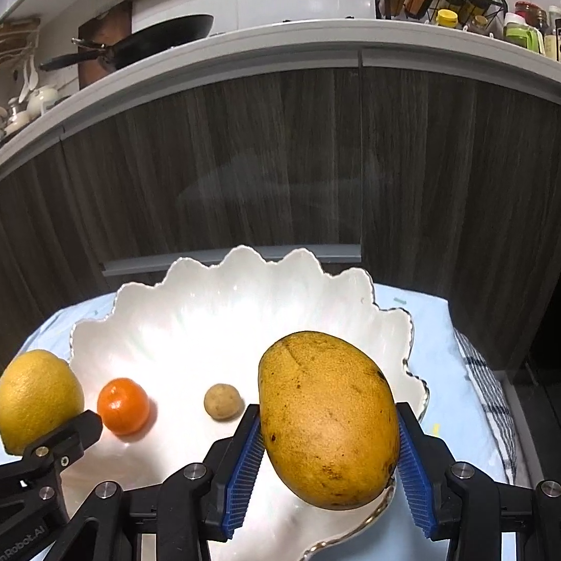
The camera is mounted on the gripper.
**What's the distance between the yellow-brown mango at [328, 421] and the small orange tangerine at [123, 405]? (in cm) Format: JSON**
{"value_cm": 18.7}

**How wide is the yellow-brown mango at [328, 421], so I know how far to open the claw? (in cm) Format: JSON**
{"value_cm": 4.6}

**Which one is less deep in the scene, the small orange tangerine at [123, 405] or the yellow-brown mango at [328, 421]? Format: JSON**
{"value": "yellow-brown mango"}

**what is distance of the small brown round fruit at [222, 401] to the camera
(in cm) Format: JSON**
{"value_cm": 21.2}

